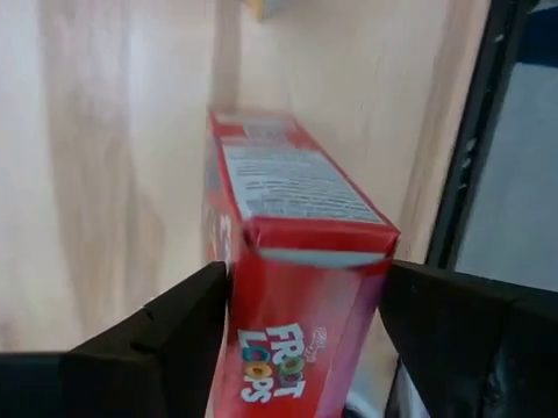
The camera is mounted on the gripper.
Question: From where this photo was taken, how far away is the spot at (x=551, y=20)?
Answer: The camera is 0.206 m from the spot at (x=551, y=20).

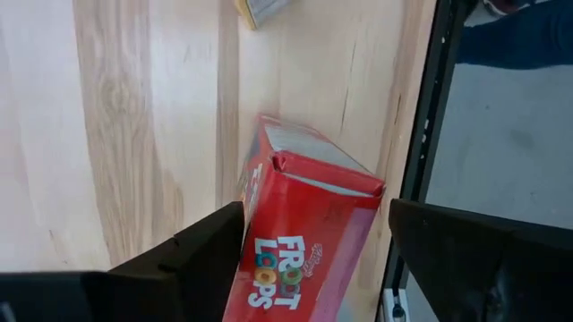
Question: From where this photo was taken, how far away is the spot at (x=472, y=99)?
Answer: The camera is 0.633 m from the spot at (x=472, y=99).

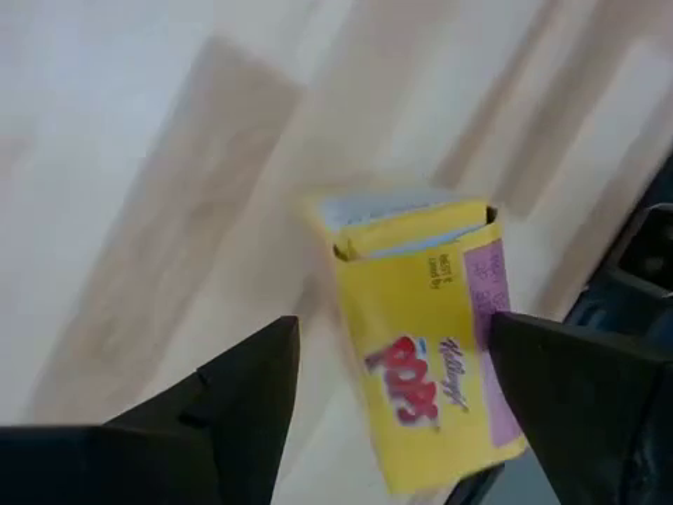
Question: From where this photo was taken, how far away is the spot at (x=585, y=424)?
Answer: The camera is 0.069 m from the spot at (x=585, y=424).

